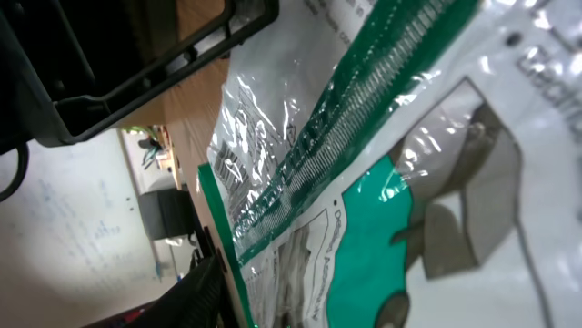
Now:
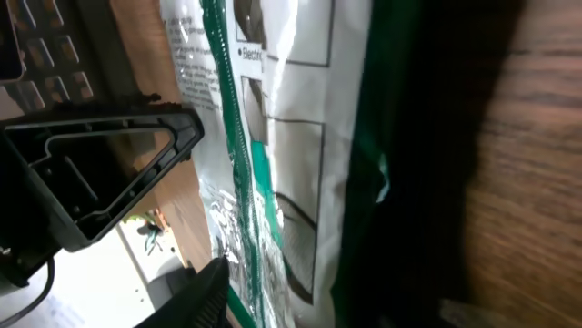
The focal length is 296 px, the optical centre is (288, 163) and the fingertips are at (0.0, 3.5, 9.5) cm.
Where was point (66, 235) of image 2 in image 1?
[40, 120]
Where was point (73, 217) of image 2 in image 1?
[52, 95]
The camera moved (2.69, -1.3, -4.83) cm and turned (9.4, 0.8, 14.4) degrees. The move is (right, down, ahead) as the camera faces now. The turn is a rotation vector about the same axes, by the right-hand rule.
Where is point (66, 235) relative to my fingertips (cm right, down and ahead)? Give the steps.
Same point in image 1: (40, 120)
Lens distortion: small
With the camera's turn undone = (40, 120) rotated by (-9.4, -0.8, -14.4) degrees = (34, 233)
Disparity in x = 34 − 66 = -32 px
Pixels from centre = 34 − 288 = -254 px
Depth = (focal length × move right − pixels from centre × move ahead) / disparity = (296 × 2.69 − (-254) × (-4.83)) / (-32) = (796.24 − 1226.82) / (-32) = -430.58 / (-32) = 13.5 cm
Right of the camera = (x − centre x) × depth / focal length = (66 − 288) × 13.5 / 296 = -10.1 cm
Down from the camera = (y − centre y) × depth / focal length = (235 − 163) × 13.5 / 296 = 3.3 cm
From the fingertips = (right, down, depth) − fingertips = (-10.1, 3.3, 13.5) − (0.0, 3.5, 9.5) = (-10.1, -0.2, 4.0) cm
Between the fingers? no
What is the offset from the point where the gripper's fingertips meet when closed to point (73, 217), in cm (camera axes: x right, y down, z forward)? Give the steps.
Same point in image 1: (52, 95)
Lens distortion: small
With the camera's turn undone = (52, 95) rotated by (-9.4, -0.8, -14.4) degrees = (44, 205)
Disparity in x = 44 − 73 = -29 px
Pixels from centre = 44 − 288 = -244 px
Depth = (focal length × move right − pixels from centre × move ahead) / disparity = (296 × 2.69 − (-244) × (-4.83)) / (-29) = (796.24 − 1178.52) / (-29) = -382.28 / (-29) = 13.2 cm
Right of the camera = (x − centre x) × depth / focal length = (73 − 288) × 13.2 / 296 = -9.6 cm
Down from the camera = (y − centre y) × depth / focal length = (217 − 163) × 13.2 / 296 = 2.4 cm
From the fingertips = (right, down, depth) − fingertips = (-9.6, 2.4, 13.2) − (0.0, 3.5, 9.5) = (-9.6, -1.1, 3.7) cm
Between the fingers? no
